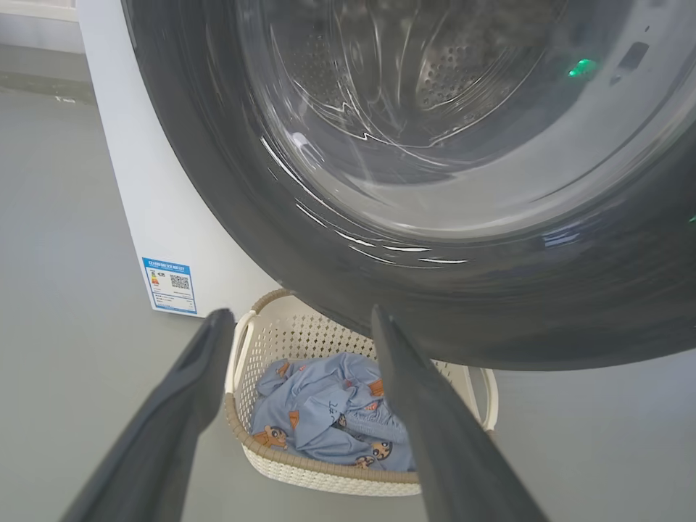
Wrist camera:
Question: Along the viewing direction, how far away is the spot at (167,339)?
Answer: approximately 52 centimeters

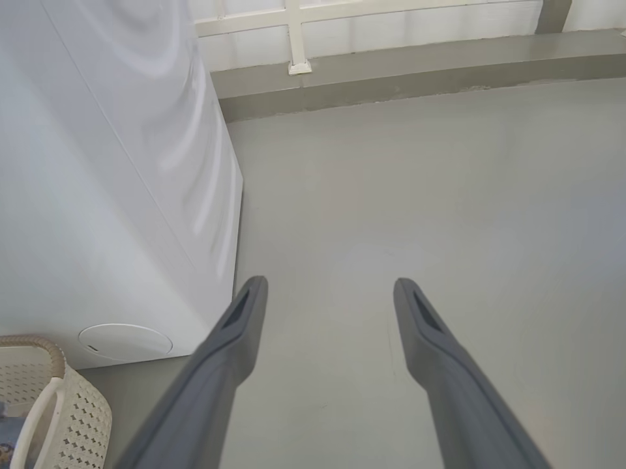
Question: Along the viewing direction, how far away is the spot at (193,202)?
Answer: approximately 40 centimeters

